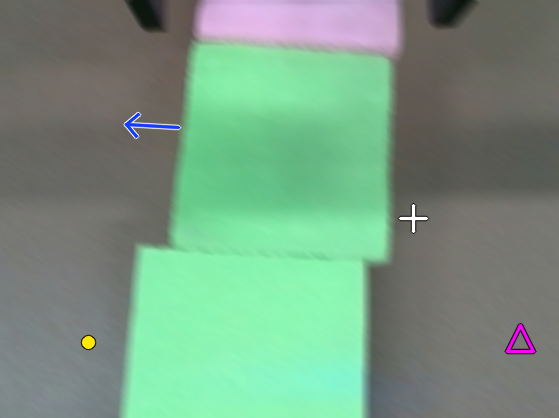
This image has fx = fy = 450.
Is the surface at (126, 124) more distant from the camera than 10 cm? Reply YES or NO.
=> YES
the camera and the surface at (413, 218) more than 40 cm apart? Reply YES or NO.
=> NO
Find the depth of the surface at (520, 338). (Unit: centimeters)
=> 17.7 cm
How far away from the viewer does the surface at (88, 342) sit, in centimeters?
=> 17.0 cm
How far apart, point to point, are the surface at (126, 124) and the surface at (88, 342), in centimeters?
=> 8.8 cm
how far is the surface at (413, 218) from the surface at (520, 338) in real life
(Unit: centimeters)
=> 6.0 cm
